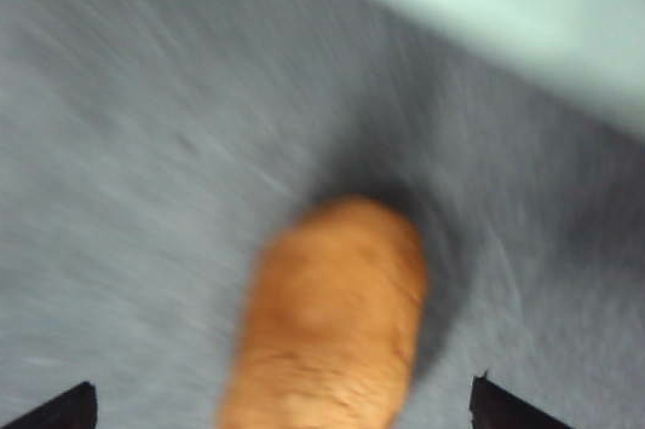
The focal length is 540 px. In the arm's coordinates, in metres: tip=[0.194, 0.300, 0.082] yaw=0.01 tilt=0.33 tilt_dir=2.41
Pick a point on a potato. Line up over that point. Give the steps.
Potato: at (320, 378)
Spot straight below the gripper: (298, 380)
Gap right in the picture: about 0.005 m
Gap up in the picture: about 0.001 m
Picture right, in the arm's axes = (cos(yaw), sin(yaw)) = (cos(0.01), sin(0.01)) = (1.000, 0.010)
Picture up, in the arm's axes = (-sin(yaw), cos(yaw)) = (-0.010, 1.000)
Move = gap right * picture right + gap up * picture up = 0.005 * (1.000, 0.010) + 0.001 * (-0.010, 1.000) = (0.005, 0.001) m
Target = tip + move = (0.194, 0.300) + (0.005, 0.001) = (0.199, 0.301) m
Length of the move = sqrt(0.005^2 + 0.001^2) = 0.005 m
Lined up already (within 0.02 m)? 0.005 < 0.02, so yes
